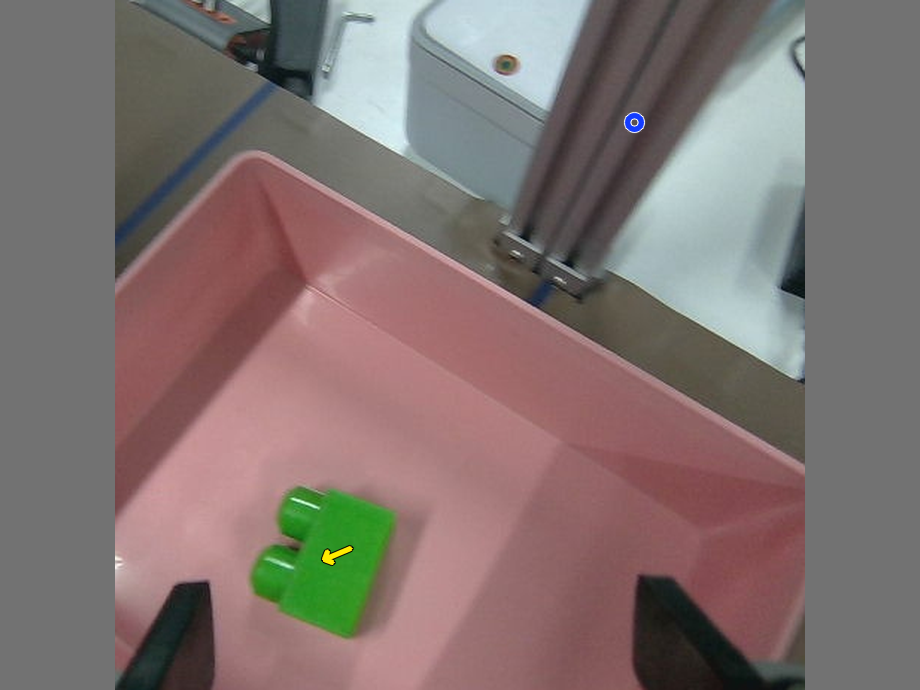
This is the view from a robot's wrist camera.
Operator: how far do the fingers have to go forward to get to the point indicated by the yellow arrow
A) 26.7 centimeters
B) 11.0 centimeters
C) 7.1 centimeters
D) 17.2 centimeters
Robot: D) 17.2 centimeters
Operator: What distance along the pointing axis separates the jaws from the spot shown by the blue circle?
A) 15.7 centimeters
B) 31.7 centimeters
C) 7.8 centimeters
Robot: A) 15.7 centimeters
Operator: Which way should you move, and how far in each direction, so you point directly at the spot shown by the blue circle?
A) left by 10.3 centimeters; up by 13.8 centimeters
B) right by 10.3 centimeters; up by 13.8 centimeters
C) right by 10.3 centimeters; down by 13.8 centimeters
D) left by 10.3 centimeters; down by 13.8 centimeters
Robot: B) right by 10.3 centimeters; up by 13.8 centimeters
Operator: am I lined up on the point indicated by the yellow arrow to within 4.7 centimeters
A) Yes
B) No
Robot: B) No
